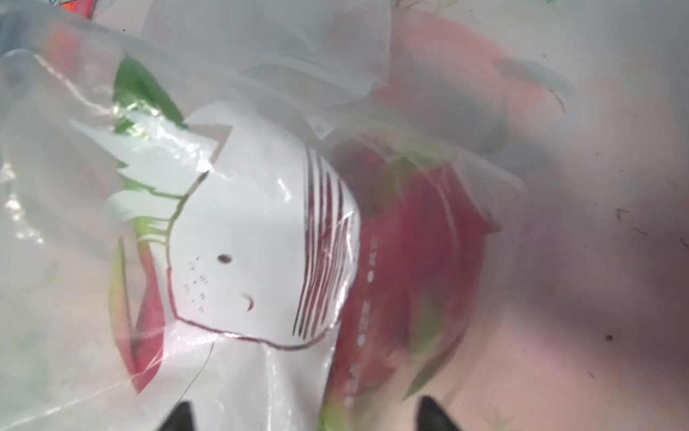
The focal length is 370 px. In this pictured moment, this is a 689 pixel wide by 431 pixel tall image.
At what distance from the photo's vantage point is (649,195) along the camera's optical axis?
0.750ft

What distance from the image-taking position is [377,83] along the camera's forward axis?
27.8 cm

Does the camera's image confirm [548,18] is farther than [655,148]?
Yes

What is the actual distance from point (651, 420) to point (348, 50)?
0.893 ft

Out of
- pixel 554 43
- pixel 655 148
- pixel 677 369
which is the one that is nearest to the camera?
pixel 677 369

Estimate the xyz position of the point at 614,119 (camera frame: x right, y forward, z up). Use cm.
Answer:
(15.9, 24.3, 5.4)

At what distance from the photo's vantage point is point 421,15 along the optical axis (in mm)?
287

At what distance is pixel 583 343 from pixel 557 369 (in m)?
0.019

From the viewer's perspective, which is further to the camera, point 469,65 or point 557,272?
point 469,65

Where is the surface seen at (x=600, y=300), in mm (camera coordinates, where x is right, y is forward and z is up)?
(134, 219, -42)

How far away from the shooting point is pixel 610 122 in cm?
24.3

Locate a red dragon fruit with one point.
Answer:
(407, 262)

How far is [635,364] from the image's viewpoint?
0.209 meters

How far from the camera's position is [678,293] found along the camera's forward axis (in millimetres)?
214

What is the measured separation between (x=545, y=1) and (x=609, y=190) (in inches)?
5.13

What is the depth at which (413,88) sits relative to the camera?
272mm

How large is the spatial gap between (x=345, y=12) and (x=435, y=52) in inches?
3.24

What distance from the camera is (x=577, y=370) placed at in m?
0.212
